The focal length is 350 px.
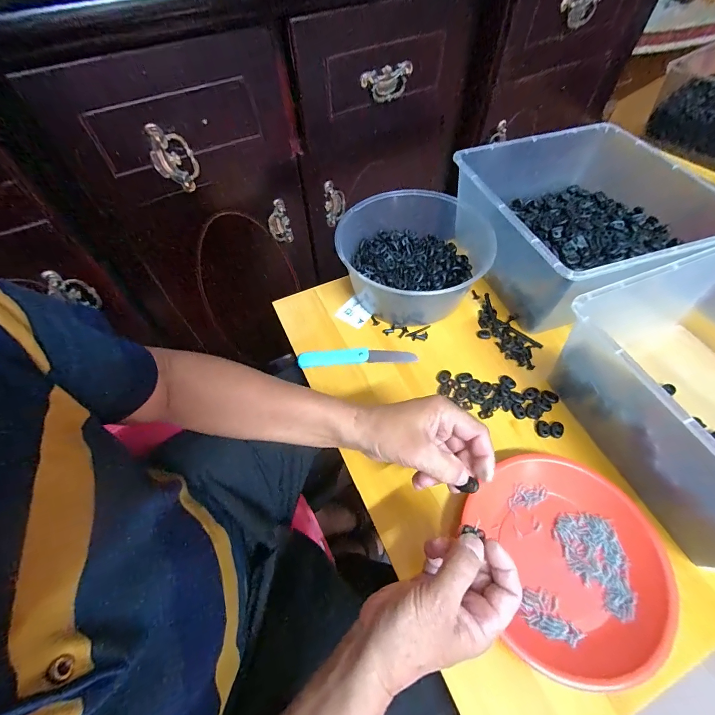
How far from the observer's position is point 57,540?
20.0 centimetres

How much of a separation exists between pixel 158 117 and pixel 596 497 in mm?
681

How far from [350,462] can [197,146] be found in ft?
1.55

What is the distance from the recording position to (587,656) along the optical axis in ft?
1.02

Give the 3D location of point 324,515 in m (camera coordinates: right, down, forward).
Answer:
(-0.070, 0.338, 0.747)

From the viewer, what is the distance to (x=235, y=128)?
0.49 m

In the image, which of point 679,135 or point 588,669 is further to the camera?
point 679,135

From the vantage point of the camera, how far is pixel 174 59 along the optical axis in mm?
407

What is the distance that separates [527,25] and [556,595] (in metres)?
0.82

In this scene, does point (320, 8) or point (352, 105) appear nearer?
point (320, 8)

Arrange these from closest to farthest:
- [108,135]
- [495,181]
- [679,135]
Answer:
[108,135], [495,181], [679,135]

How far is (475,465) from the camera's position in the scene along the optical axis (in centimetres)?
31.7

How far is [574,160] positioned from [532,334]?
363mm

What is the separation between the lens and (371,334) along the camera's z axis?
535 millimetres

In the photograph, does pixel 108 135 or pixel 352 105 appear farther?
pixel 352 105

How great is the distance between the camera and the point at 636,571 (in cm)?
34.8

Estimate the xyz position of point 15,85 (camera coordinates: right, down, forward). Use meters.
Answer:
(-0.353, -0.281, 0.359)

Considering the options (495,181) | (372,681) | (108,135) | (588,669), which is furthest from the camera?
(495,181)

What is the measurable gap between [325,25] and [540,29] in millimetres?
397

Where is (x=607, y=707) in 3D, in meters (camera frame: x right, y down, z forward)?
(0.219, 0.307, 0.305)

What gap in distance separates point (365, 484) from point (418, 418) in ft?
0.46

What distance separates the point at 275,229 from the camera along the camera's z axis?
0.64m

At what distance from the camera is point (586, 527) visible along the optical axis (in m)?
0.38
